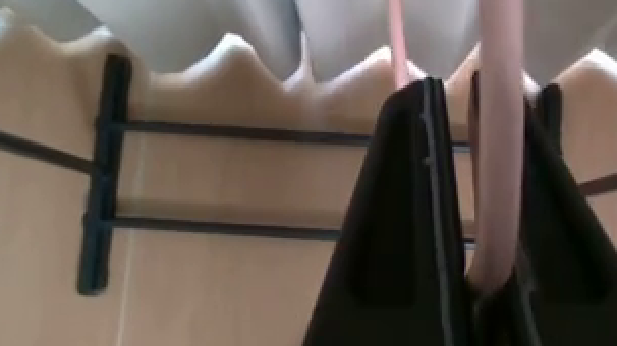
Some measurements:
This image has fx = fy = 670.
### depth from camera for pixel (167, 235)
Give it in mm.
1179 mm

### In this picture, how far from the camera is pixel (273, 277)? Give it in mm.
1155 mm

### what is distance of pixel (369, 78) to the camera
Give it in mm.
1188 mm

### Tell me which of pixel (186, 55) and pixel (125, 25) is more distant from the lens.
pixel (186, 55)

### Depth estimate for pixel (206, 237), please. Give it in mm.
1173 mm

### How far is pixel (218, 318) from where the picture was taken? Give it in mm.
1154 mm

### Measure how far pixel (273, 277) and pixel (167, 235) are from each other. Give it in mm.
194 mm

